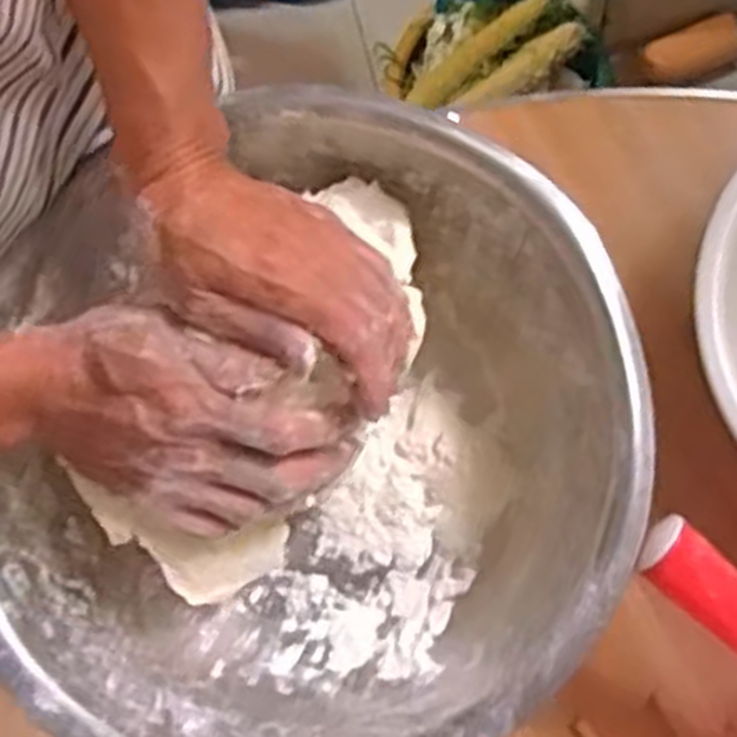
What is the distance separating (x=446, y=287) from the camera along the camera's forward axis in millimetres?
637

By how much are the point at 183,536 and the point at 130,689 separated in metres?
0.091

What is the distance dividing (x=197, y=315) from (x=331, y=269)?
6.6 cm

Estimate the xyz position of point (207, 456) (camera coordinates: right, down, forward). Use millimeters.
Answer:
(-75, 41, 498)

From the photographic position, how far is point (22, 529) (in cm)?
57.7

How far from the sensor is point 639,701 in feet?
1.927

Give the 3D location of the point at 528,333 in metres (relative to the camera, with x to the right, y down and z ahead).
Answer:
(0.098, -0.022, 0.600)

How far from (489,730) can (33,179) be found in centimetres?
35.1

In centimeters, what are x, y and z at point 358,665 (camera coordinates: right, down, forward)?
(-0.3, 17.0, 59.7)

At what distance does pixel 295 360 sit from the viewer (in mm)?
473

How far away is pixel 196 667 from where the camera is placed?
23.31 inches

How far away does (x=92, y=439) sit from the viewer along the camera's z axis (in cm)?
50.8

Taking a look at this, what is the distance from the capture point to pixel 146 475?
502 mm

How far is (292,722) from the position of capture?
55.9 cm

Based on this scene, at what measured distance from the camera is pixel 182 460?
495 mm
